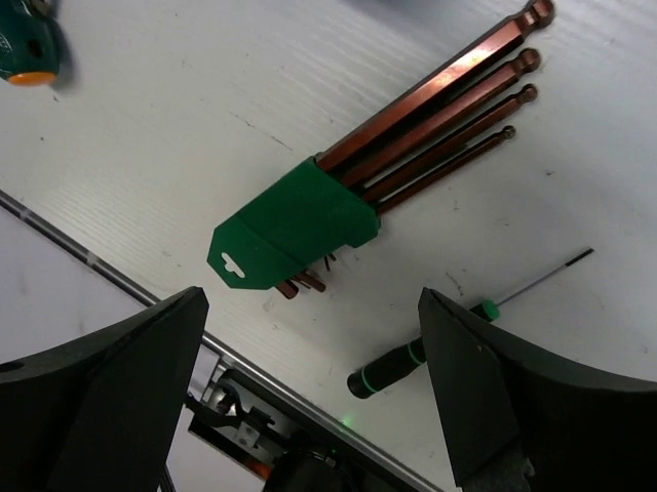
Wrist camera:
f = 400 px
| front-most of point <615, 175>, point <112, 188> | point <615, 175> |
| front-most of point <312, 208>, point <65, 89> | point <312, 208> |
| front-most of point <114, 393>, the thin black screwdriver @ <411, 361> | point <114, 393> |
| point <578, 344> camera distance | 19.3 centimeters |
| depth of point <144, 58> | 20.7 centimeters |
